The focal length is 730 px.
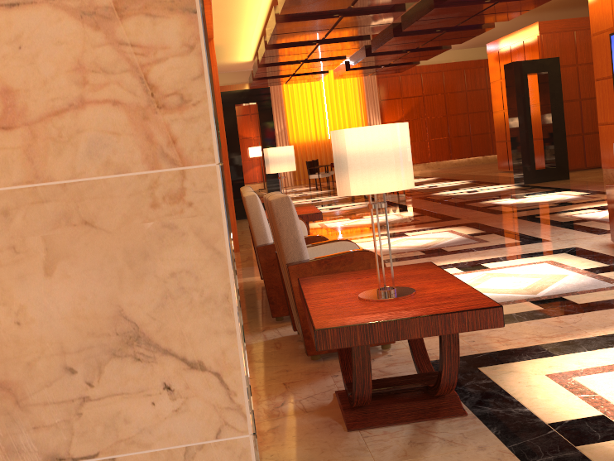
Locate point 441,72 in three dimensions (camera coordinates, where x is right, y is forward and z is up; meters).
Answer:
(4.83, 26.19, 5.68)

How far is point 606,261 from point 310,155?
20.1 m

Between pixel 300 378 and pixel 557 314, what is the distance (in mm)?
1779

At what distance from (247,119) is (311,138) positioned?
2332 mm

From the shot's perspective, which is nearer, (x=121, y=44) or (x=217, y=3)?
(x=121, y=44)

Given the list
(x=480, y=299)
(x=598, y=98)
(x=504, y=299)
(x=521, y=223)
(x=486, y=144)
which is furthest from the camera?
(x=486, y=144)

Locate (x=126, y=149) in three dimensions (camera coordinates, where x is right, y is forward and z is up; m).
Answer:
(-0.38, 1.53, 0.17)

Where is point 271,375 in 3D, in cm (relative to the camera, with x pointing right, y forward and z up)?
(-20, 405, -79)

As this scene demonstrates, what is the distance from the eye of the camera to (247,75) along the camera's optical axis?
2548cm

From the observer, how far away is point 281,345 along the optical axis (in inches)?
183

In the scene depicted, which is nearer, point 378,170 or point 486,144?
point 378,170

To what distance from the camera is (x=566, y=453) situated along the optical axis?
2.70 meters

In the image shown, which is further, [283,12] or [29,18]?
[283,12]

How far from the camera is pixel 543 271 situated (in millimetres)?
5990

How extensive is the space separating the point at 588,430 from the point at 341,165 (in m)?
1.43

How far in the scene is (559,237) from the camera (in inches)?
300

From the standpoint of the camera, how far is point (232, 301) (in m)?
1.59

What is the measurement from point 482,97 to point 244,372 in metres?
26.2

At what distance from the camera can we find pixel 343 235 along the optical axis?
9.94m

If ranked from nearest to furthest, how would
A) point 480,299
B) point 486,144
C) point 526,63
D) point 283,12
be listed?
point 480,299 → point 283,12 → point 526,63 → point 486,144

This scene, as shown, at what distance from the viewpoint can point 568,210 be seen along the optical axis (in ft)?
32.3

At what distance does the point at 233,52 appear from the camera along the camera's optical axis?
814 inches

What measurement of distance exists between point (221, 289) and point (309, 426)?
1820mm
